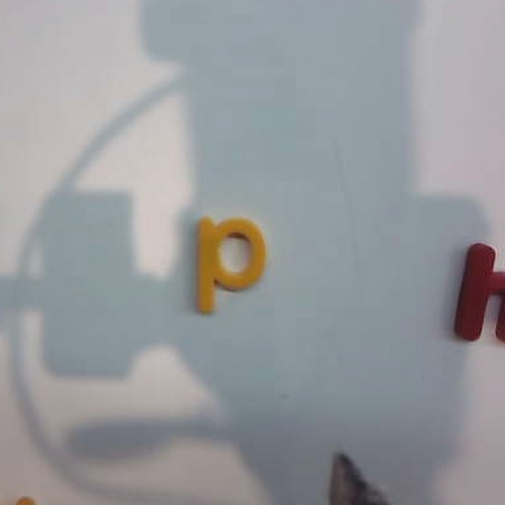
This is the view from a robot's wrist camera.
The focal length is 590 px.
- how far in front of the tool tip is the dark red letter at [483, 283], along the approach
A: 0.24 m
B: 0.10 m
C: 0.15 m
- B
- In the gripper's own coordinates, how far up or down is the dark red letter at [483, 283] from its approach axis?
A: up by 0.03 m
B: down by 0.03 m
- B
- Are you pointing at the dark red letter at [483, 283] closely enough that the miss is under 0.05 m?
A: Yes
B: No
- B
